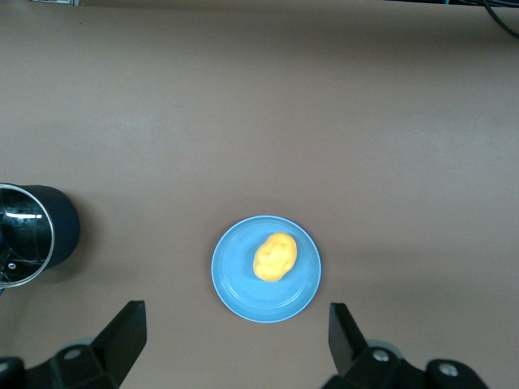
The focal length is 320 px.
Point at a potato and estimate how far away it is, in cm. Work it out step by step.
Position in the image: (274, 258)
Edge pixels: (257, 276), (294, 239)
Size in the image = sqrt((294 - 257)^2 + (276 - 239)^2) = 52 px
Actual size ≈ 9.2 cm
Distance from the camera = focal length * actual size / size in the image = 320 * 9.2 / 52 = 56.6 cm
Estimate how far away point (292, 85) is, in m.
0.57
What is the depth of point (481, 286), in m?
0.59
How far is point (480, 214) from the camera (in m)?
0.58
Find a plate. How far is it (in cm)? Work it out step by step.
Position in the image: (258, 300)
Edge pixels: (212, 269), (320, 269)
Size in the image = 320 - 212 = 108 px
Actual size ≈ 19.8 cm
Distance from the camera = focal length * actual size / size in the image = 320 * 19.8 / 108 = 58.7 cm
